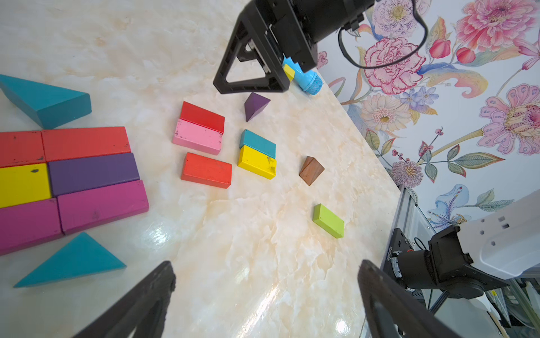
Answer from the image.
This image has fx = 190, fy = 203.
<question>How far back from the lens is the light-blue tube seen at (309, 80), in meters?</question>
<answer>0.467</answer>
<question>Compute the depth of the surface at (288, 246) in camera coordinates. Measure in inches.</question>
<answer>10.8</answer>
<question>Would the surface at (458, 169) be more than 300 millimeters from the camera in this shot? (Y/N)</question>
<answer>Y</answer>
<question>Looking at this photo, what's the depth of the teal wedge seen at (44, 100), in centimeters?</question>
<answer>16.3</answer>
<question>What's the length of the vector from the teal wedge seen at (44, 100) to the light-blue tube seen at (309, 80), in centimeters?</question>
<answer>44.9</answer>
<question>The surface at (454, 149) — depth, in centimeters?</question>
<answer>51.7</answer>
